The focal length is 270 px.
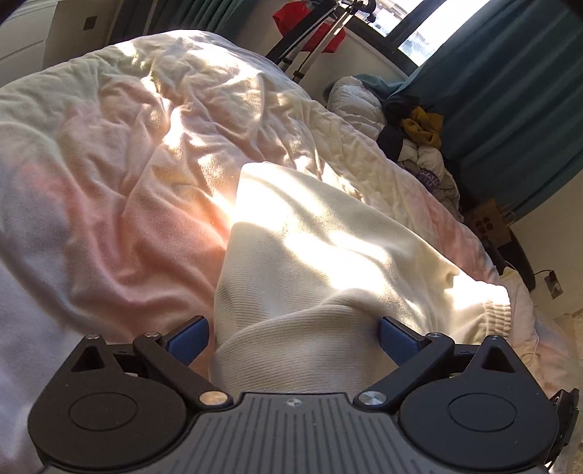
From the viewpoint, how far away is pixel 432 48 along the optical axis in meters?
1.18

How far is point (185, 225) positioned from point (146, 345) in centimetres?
13.2

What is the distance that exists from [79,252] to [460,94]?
5.796 ft

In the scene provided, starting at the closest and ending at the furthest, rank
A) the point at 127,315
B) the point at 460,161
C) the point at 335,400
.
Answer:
the point at 335,400, the point at 127,315, the point at 460,161

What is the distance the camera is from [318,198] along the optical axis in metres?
0.22

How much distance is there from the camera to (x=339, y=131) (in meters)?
0.50

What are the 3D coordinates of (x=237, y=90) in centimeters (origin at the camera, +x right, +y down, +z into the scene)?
(-8.6, -24.3, 35.0)

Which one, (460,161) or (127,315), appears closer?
(127,315)

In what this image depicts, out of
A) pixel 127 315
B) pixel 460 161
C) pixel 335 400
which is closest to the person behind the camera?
pixel 335 400

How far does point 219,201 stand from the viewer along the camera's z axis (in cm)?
23.4

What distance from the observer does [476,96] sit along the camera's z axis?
3.783 ft

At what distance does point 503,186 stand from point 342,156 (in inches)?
71.55

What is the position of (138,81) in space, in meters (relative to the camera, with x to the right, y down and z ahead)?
(-0.201, -0.221, 0.253)

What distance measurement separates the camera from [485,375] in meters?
0.06

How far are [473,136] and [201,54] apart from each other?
1691mm

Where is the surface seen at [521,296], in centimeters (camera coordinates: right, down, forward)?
(84.2, 16.0, 74.6)

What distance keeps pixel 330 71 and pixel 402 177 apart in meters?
1.15

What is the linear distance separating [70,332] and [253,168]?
0.20 meters

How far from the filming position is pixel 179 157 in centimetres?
22.4

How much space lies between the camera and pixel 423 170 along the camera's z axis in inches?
42.58

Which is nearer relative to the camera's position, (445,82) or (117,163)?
(117,163)

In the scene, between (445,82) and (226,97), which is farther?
(445,82)

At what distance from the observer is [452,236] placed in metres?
0.60
